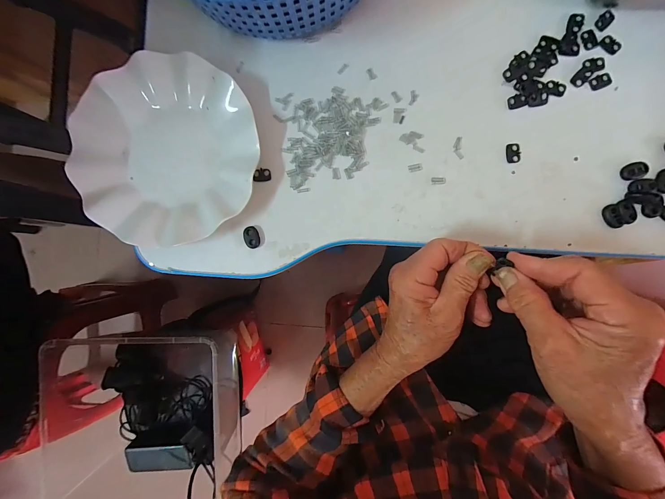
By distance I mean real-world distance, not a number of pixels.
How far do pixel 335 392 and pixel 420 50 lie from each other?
338mm

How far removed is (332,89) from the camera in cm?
29.9

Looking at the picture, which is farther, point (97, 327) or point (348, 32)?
point (97, 327)

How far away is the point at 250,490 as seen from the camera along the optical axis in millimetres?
277

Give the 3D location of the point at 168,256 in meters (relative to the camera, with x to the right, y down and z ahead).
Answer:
(-0.163, 0.007, 0.301)

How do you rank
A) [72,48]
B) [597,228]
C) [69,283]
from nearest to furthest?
[597,228]
[72,48]
[69,283]

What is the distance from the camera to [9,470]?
965mm

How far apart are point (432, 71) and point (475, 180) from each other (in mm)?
113

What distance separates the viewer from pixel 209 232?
284mm

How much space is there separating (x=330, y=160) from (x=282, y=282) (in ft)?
2.321

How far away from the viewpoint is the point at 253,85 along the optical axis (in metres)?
0.305

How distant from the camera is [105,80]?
29.4 cm

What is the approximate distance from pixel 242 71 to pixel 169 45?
0.302 feet

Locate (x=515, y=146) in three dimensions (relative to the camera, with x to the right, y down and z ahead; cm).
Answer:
(17.1, -9.6, 28.2)

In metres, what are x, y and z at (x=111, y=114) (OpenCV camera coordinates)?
(-0.223, -0.136, 0.305)

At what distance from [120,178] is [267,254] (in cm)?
17.0

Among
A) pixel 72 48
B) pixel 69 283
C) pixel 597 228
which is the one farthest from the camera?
pixel 69 283

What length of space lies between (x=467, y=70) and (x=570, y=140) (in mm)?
116

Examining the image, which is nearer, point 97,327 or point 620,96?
point 620,96

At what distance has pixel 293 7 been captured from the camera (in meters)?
0.247

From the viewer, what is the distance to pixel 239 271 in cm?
30.3

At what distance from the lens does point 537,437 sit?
332 millimetres
